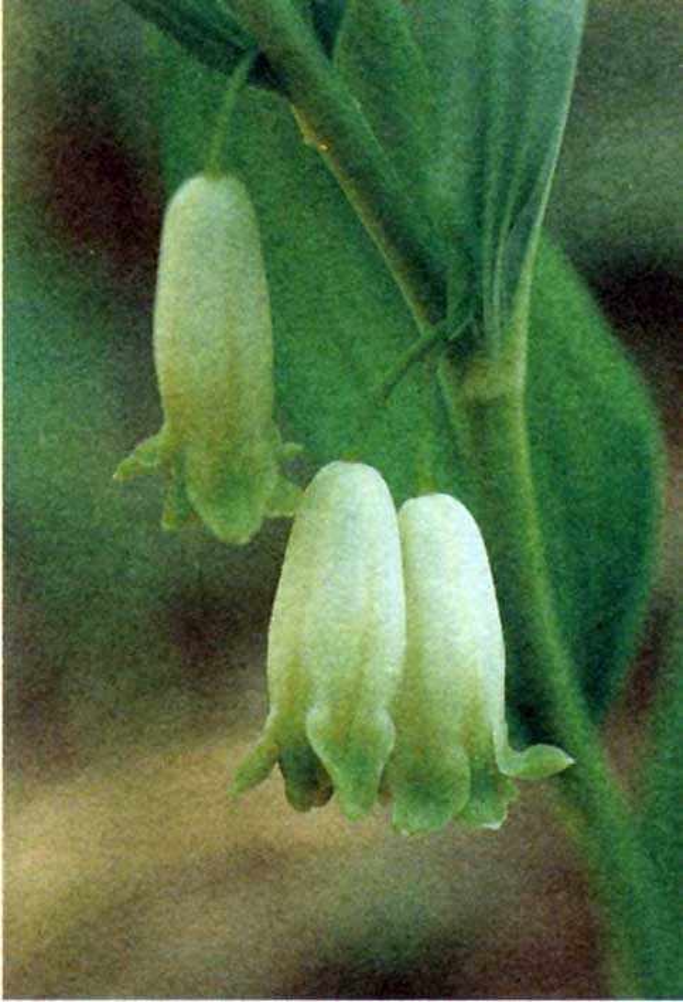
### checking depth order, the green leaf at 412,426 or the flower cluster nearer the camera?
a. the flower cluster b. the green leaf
a.

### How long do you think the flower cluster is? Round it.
0.02 m

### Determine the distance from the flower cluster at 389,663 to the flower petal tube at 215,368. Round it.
0.02 m

